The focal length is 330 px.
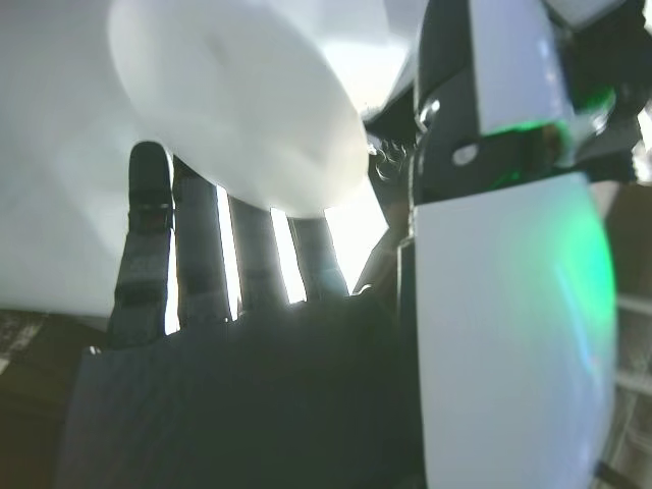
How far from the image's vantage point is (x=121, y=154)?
0.349m

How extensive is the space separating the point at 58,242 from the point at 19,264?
0.041 meters

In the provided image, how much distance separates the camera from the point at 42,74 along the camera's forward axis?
0.976ft

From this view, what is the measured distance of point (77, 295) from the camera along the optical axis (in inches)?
13.80

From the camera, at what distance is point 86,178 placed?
1.094 ft

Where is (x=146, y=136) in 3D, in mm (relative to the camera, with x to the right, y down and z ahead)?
(-208, -133, 360)

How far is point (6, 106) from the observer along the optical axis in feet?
0.944

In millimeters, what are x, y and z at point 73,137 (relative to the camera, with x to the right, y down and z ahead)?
(-263, -120, 321)

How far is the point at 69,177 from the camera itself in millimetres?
326

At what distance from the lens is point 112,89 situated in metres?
0.333

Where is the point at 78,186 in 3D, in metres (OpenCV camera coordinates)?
(-0.265, -0.070, 0.331)

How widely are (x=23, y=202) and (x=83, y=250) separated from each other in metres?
0.069

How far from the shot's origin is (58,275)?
1.106 feet

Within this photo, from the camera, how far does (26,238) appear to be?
12.45 inches
